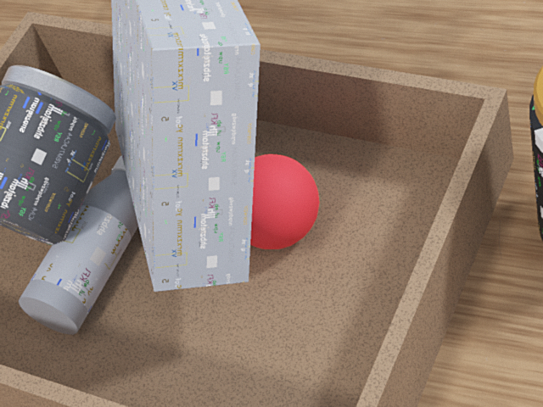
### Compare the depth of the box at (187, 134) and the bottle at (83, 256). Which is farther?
The bottle

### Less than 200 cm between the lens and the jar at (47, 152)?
Yes

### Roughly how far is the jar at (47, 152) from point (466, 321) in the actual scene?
29.7 cm

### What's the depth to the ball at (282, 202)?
75.5 cm

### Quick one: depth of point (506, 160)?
78.9 cm

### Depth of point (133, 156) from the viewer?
75.5 cm

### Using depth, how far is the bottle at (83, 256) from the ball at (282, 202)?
14.7 cm

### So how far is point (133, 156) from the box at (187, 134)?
11.8 cm

